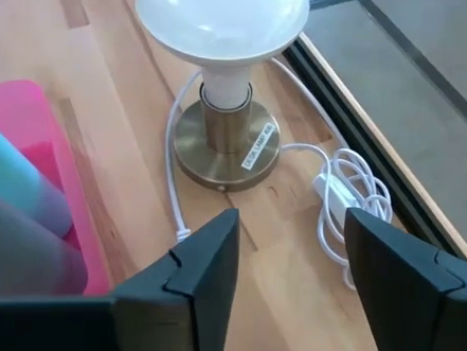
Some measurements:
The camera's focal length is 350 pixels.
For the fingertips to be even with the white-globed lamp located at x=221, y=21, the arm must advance 0.09 metres.
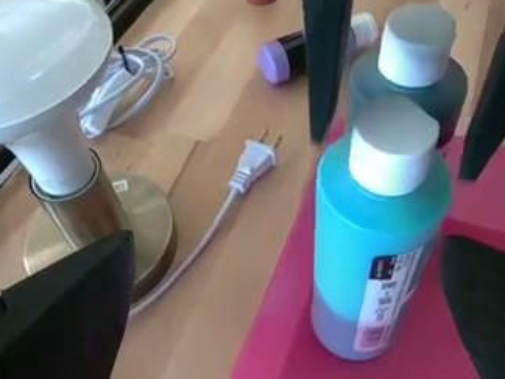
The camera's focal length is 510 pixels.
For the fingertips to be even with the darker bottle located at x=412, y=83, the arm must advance 0.11 metres.
